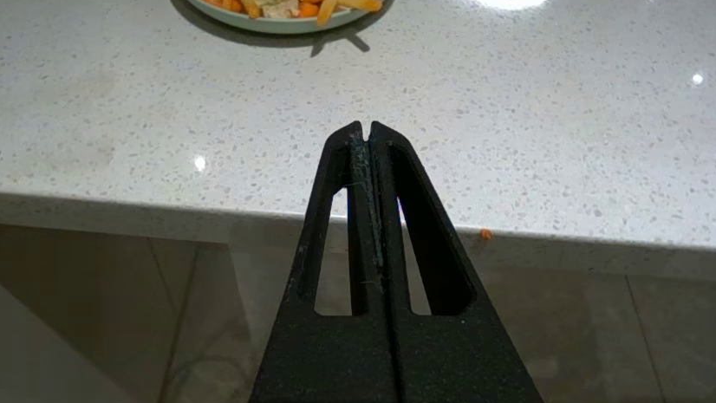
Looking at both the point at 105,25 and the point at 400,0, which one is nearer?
the point at 105,25

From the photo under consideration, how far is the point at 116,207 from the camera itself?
1.089 feet

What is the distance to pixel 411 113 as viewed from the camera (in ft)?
1.29

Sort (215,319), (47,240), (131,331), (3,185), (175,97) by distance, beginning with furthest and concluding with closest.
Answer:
(215,319), (131,331), (47,240), (175,97), (3,185)

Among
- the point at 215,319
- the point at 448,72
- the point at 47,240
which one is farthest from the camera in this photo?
the point at 215,319

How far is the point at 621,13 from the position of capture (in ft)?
1.62

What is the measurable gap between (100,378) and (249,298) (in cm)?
53.7

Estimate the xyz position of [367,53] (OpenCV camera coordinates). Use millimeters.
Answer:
(6, -113, 431)

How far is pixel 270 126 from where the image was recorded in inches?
14.77

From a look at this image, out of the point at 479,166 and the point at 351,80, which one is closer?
the point at 479,166

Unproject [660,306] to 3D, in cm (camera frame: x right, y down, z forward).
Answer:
(67.9, 23.6, 133.5)

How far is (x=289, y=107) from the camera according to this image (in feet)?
1.27

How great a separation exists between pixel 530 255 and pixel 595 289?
108.4 centimetres

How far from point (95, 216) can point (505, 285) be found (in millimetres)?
1119

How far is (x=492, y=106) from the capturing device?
406 millimetres

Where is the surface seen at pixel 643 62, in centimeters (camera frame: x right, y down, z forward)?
(22.2, -10.9, 45.1)

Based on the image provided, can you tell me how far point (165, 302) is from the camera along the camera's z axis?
0.97 meters

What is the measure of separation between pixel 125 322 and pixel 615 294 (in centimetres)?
107.1

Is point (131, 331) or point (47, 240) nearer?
point (47, 240)

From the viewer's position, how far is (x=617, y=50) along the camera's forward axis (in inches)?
18.06

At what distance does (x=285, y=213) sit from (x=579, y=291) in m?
1.15

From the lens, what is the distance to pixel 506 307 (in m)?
1.30

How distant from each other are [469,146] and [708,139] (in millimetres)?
170
